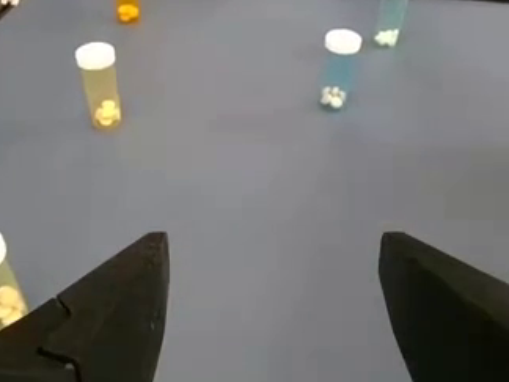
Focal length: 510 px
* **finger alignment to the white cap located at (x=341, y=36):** Right by 2.6 inches; up by 0.6 inches
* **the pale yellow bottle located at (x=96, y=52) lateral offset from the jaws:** Left by 4.4 inches
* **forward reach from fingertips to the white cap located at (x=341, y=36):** 11.9 inches
